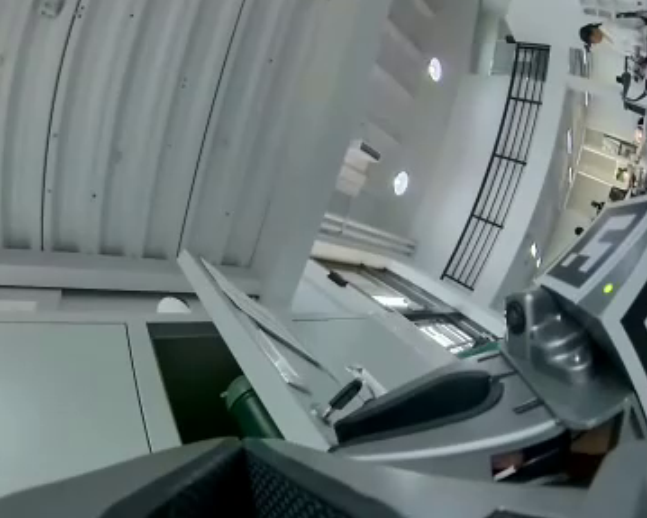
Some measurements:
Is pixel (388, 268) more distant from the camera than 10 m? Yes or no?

No

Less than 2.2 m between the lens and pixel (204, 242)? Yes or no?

Yes

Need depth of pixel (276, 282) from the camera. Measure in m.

1.59

